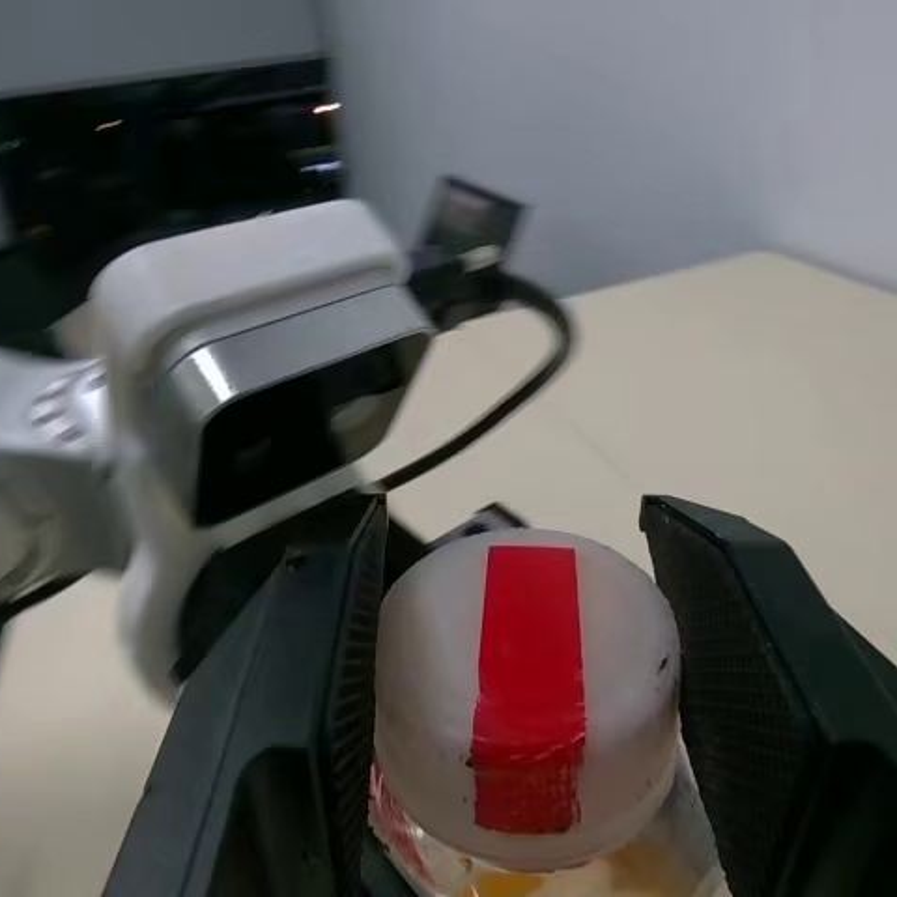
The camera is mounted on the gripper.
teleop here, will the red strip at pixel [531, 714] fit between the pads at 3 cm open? yes
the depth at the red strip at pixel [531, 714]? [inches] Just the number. 2.9
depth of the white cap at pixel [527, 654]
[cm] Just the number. 8.0
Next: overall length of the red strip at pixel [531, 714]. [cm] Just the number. 3.2
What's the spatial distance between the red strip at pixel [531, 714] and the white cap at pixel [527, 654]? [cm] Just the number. 0.7
